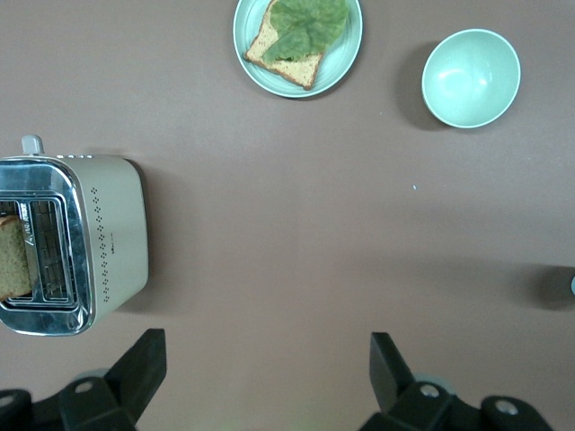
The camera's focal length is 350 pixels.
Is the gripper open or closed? It is open.
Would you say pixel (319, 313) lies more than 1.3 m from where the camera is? No
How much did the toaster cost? The photo doesn't show what the toaster cost, so I can't tell.
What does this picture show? Seen from above, a table holds a toaster with bread in it, a plate of bread topped with a green leaf, and an empty mint-colored bowl, with dark gripper fingers at the bottom edge.
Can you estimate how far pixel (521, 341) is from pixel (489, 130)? 0.375 m
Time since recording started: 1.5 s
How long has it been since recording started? It has been 1.5 s since recording started.
